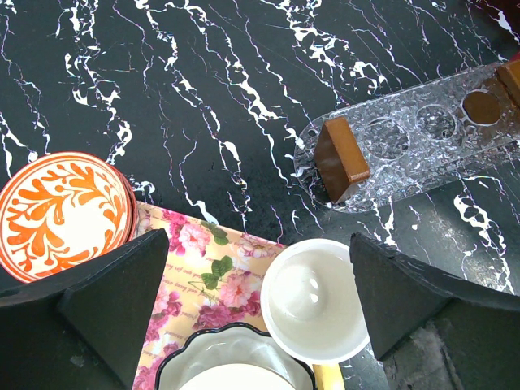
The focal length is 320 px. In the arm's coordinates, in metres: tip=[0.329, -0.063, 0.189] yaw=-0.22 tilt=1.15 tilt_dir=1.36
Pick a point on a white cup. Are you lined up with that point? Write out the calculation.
White cup: at (309, 298)
Going straight down, the gripper lands at: (264, 266)
Error right in the picture: about 0.042 m
Error up in the picture: about -0.029 m
Picture right, in the arm's axes = (cos(yaw), sin(yaw)) = (cos(-0.22), sin(-0.22)) = (0.976, -0.218)
Picture up, in the arm's axes = (-sin(yaw), cos(yaw)) = (0.218, 0.976)
Move = error right * picture right + error up * picture up = 0.042 * (0.976, -0.218) + (-0.029) * (0.218, 0.976) = (0.035, -0.037) m
Target = tip + move = (0.329, -0.063) + (0.035, -0.037) = (0.364, -0.100) m
Length of the move = sqrt(0.035^2 + (-0.037)^2) = 0.051 m
Lined up (within 0.02 m)? 0.051 >= 0.02, so no
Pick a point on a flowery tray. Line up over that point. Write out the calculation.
Flowery tray: at (217, 264)
Going straight down, the gripper lands at: (264, 266)
Error right in the picture: about -0.047 m
Error up in the picture: about 0.003 m
Picture right, in the arm's axes = (cos(yaw), sin(yaw)) = (cos(-0.22), sin(-0.22)) = (0.976, -0.218)
Picture up, in the arm's axes = (-sin(yaw), cos(yaw)) = (0.218, 0.976)
Move = error right * picture right + error up * picture up = -0.047 * (0.976, -0.218) + 0.003 * (0.218, 0.976) = (-0.045, 0.013) m
Target = tip + move = (0.329, -0.063) + (-0.045, 0.013) = (0.284, -0.050) m
Length of the move = sqrt((-0.045)^2 + 0.013^2) = 0.047 m
Lined up already (within 0.02 m)? 0.047 >= 0.02, so no
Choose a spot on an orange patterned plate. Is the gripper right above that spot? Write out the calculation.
Orange patterned plate: at (66, 210)
Going straight down, the gripper lands at: (264, 266)
Error right in the picture: about -0.191 m
Error up in the picture: about 0.049 m
Picture right, in the arm's axes = (cos(yaw), sin(yaw)) = (cos(-0.22), sin(-0.22)) = (0.976, -0.218)
Picture up, in the arm's axes = (-sin(yaw), cos(yaw)) = (0.218, 0.976)
Move = error right * picture right + error up * picture up = -0.191 * (0.976, -0.218) + 0.049 * (0.218, 0.976) = (-0.176, 0.089) m
Target = tip + move = (0.329, -0.063) + (-0.176, 0.089) = (0.153, 0.026) m
Length of the move = sqrt((-0.176)^2 + 0.089^2) = 0.197 m
Lined up (within 0.02 m)? 0.197 >= 0.02, so no
